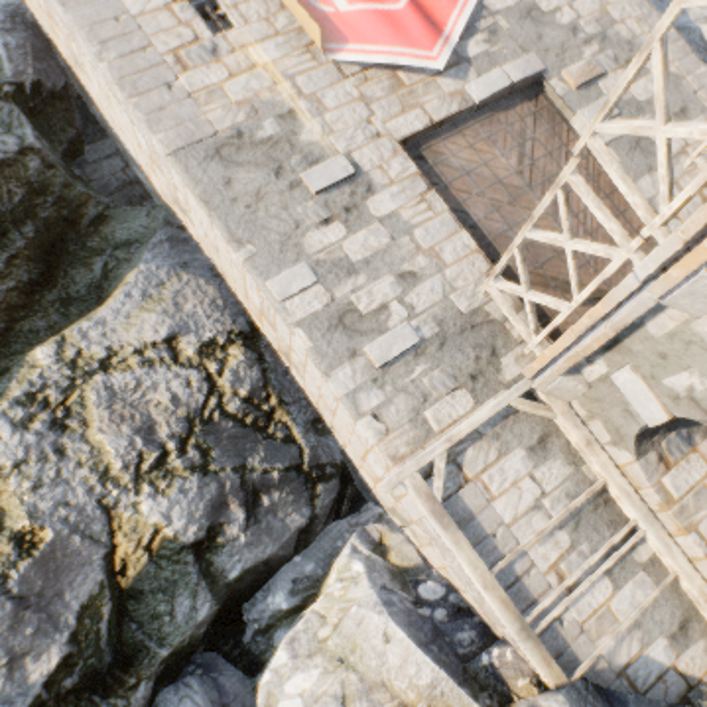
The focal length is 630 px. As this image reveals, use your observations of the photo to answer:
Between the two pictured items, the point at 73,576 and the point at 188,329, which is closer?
the point at 73,576

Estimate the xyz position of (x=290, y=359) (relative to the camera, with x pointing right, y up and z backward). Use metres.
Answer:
(-0.87, -0.11, -9.62)

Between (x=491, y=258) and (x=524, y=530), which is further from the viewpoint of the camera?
(x=491, y=258)

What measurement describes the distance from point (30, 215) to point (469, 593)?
28.9ft

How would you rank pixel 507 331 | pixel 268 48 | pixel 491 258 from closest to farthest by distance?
pixel 507 331
pixel 491 258
pixel 268 48

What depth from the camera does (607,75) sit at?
10579mm

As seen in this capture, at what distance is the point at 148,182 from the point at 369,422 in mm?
6446

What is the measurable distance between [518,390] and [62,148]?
9.16m

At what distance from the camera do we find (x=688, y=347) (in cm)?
580

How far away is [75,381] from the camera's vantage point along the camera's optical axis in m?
9.01

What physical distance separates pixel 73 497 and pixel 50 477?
0.37 meters

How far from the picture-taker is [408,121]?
9.83 m

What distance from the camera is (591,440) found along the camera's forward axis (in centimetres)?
811

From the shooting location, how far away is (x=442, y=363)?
27.9 feet

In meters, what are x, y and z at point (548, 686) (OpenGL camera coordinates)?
(2.36, -4.00, -7.17)

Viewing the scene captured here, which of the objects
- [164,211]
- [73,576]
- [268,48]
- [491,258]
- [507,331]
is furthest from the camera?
[164,211]

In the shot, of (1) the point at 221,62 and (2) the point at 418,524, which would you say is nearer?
(2) the point at 418,524

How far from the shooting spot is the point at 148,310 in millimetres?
9855

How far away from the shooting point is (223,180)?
9.15 m

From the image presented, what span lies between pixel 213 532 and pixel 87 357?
297 cm

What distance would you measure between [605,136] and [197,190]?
6.51 metres

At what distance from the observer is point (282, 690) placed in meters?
7.74

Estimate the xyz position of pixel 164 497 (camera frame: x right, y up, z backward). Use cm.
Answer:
(-240, -190, -860)
